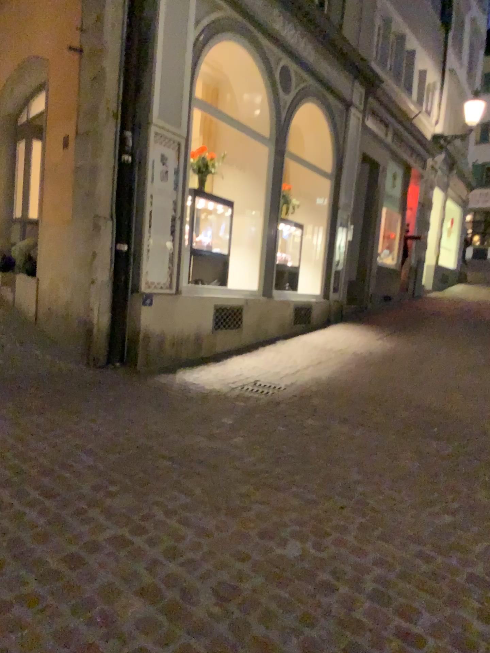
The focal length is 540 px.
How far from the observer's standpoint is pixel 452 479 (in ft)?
10.4

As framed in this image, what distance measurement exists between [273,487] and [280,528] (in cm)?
40

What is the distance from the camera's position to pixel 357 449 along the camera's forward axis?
3494 millimetres

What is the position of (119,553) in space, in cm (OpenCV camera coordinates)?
(-48, 91, 209)

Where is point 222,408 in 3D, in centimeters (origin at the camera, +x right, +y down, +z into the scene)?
(-17, 68, 413)

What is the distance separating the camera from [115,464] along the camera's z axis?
9.45 ft

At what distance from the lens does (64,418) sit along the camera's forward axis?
11.5 feet

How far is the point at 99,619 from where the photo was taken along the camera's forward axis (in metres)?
1.73

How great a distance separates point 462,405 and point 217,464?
2.70m

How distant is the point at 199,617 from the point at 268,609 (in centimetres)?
25

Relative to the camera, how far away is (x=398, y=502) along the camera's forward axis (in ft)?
9.23

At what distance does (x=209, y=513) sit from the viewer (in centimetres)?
248

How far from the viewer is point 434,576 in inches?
87.3

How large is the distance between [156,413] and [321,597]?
2.08 meters

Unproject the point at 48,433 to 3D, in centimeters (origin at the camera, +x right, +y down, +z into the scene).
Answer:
(-117, 68, 320)

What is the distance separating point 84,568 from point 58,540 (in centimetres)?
22

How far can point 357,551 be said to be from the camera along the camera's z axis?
232 centimetres
